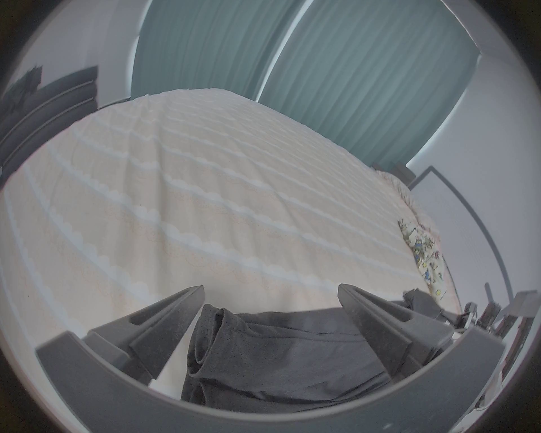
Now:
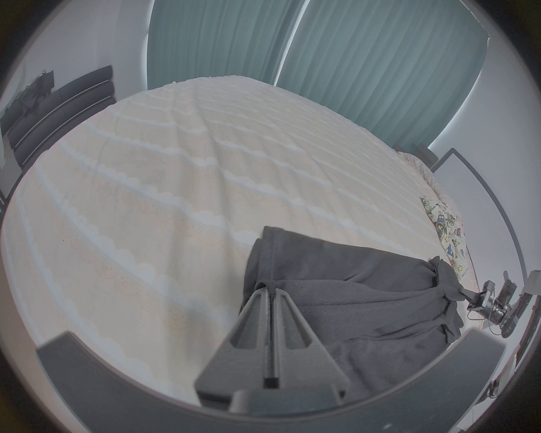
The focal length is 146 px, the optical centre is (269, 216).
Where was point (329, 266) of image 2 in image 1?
[278, 342]
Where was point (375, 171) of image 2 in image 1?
[350, 200]
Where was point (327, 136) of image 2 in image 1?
[301, 163]
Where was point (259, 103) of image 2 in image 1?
[232, 123]
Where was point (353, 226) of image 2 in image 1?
[316, 282]
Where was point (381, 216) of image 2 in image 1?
[353, 259]
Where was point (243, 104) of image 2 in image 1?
[212, 125]
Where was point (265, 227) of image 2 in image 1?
[206, 303]
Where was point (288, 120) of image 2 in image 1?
[259, 145]
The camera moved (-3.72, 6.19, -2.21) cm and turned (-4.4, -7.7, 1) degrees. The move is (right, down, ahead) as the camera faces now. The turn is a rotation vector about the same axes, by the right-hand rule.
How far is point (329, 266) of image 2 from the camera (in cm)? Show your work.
Match in image 1: (278, 342)
Lens distortion: too large to triangulate
Depth ≈ 14.6 cm
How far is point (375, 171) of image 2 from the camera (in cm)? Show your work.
Match in image 1: (350, 200)
Lens distortion: too large to triangulate
Depth ≈ 40.2 cm
